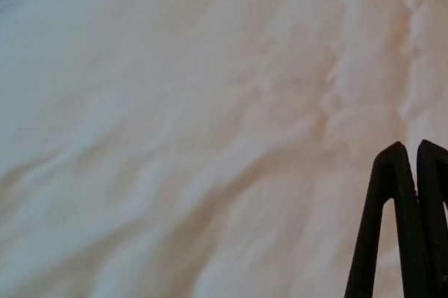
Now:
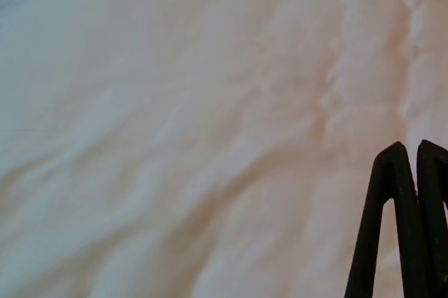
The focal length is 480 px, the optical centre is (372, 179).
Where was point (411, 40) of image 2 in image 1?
[411, 41]
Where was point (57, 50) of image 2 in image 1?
[58, 50]
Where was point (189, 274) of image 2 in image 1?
[190, 273]
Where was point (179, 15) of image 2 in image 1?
[180, 15]
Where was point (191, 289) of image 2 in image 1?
[192, 288]
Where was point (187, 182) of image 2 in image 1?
[188, 182]
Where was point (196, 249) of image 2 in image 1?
[197, 249]
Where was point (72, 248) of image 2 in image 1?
[73, 247]
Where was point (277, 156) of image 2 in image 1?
[277, 155]
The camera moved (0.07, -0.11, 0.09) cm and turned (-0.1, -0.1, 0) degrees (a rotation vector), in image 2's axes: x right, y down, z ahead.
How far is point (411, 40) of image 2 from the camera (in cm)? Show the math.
In image 1: (411, 41)
Lens distortion: small
Without the rotation = (411, 41) rotated by (0.1, 0.1, 0) degrees = (412, 40)
Shift in x = 412 − 411 = 1 px, too small to triangulate
Depth by eye ≈ 43.1 cm
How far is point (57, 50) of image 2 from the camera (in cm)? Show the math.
In image 1: (58, 50)
Lens distortion: too large to triangulate
Depth by eye ≈ 39.2 cm
